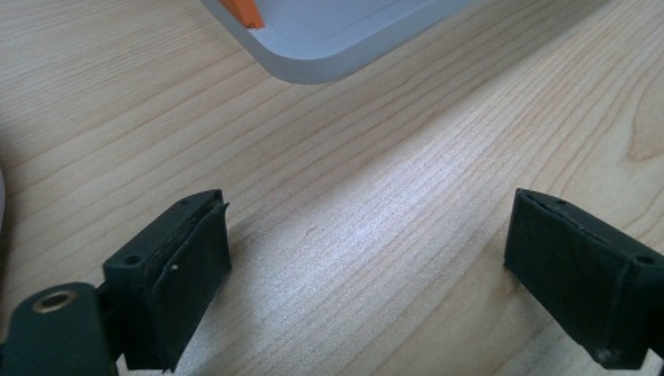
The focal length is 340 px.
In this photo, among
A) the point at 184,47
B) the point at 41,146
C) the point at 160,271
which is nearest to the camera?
the point at 160,271

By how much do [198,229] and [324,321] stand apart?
44mm

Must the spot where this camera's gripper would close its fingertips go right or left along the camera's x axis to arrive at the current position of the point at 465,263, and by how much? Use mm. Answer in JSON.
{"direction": "right", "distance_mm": 30}

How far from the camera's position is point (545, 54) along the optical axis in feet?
0.46

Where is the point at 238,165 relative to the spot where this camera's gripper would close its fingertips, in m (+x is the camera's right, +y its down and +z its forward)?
(-0.042, -0.015, 0.003)

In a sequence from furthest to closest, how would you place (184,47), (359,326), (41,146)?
(184,47)
(41,146)
(359,326)

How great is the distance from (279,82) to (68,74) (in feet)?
0.28

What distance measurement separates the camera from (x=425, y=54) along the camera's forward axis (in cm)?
14.2

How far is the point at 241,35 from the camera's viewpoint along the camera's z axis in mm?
139

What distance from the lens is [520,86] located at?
0.436ft

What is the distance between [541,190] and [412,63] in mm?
69

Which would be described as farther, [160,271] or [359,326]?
[359,326]

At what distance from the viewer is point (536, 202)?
0.08m

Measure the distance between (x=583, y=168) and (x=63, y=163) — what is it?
180mm

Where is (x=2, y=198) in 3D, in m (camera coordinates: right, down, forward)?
(-0.105, 0.003, 0.108)

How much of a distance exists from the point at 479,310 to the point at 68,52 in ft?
0.61

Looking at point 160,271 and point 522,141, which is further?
point 522,141

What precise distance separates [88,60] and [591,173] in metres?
0.20

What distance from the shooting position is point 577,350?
3.54 inches

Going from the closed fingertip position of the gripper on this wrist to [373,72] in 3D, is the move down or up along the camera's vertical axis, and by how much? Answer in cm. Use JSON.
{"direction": "up", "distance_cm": 5.4}

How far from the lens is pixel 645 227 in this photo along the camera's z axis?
10.5 centimetres

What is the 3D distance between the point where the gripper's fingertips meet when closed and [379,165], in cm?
1.7

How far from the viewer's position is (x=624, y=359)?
0.06m

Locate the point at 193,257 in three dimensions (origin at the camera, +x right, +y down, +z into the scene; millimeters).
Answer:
(-29, 14, 71)

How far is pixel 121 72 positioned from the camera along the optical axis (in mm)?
138

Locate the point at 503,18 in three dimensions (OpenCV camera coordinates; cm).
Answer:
(7.7, -7.7, 15.3)
